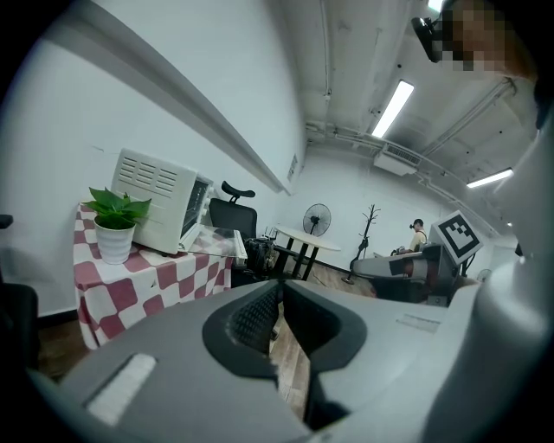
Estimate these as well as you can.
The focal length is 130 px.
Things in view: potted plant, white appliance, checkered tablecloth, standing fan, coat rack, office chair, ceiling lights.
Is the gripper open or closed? Partly open, holding nothing
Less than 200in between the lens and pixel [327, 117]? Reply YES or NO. YES
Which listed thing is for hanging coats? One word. Rack
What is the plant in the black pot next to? The plant's pot is actually white, and it sits next to a white appliance.
